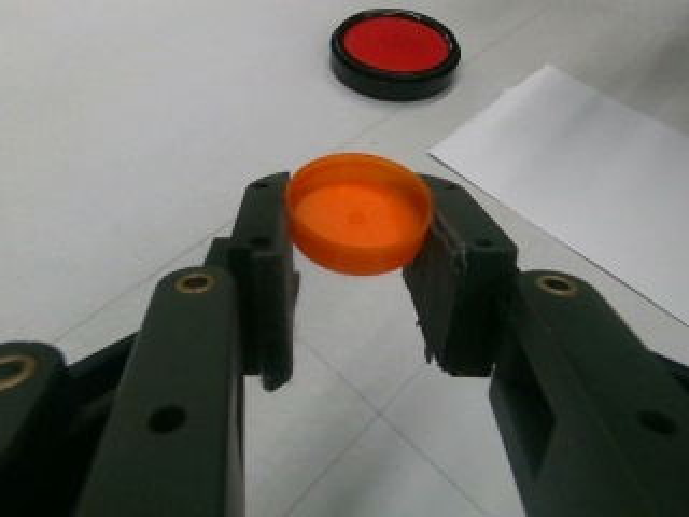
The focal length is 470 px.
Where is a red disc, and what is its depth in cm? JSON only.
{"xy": [392, 44], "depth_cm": 24.8}
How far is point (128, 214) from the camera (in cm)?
18.9
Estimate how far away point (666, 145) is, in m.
0.23
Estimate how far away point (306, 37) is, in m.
0.27
